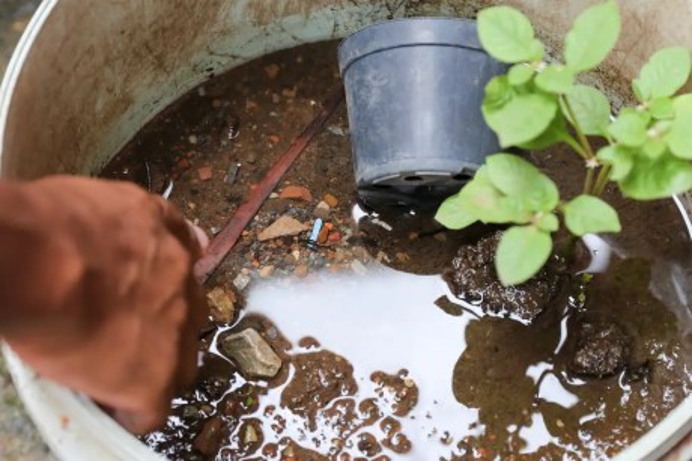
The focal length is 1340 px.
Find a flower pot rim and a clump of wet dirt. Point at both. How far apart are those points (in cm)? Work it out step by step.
Flower pot rim: pixel (402, 39), depth: about 76.8 cm
Clump of wet dirt: pixel (489, 286), depth: about 78.7 cm
Gap in the image plane: about 15.2 cm
Depth gap = 78.7 - 76.8 = 1.9 cm
Total distance = sqrt(gap in the image plane^2 + depth gap^2) = sqrt(15.2^2 + 1.9^2) = 15.3 cm
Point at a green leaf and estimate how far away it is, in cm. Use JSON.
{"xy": [521, 118], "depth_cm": 66.1}
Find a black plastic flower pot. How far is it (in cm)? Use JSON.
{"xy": [415, 109], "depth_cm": 76.8}
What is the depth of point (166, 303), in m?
0.62
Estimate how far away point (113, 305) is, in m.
0.60
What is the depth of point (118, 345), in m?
0.61
